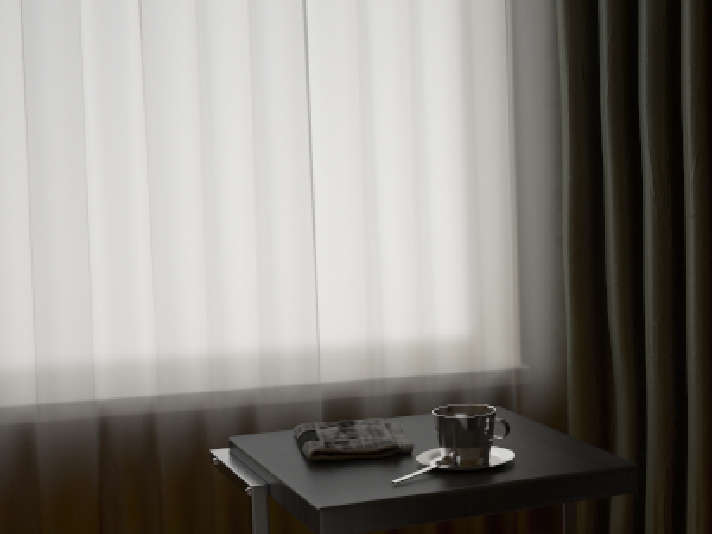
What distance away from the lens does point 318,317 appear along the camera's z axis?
10.6ft

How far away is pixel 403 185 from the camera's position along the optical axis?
3.24m

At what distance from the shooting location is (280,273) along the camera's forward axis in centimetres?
319

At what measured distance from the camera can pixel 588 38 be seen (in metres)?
3.14

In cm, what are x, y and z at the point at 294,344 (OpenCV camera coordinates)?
(-13, 16, 321)

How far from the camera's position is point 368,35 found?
316 centimetres

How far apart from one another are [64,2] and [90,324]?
2.10ft

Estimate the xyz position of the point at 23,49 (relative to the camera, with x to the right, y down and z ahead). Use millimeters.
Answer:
(-646, -427, 3040)

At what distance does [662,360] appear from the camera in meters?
3.06

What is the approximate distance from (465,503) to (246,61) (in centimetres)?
129

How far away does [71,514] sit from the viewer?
3.16 m

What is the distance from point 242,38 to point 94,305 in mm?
620

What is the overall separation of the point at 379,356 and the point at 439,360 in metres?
0.14

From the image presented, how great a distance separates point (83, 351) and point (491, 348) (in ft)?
2.81

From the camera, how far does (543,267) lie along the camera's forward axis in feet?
10.8

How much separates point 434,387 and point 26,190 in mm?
929

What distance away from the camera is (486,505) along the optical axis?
219 cm

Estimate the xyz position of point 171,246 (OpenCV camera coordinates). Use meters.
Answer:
(-0.37, -0.04, 3.14)
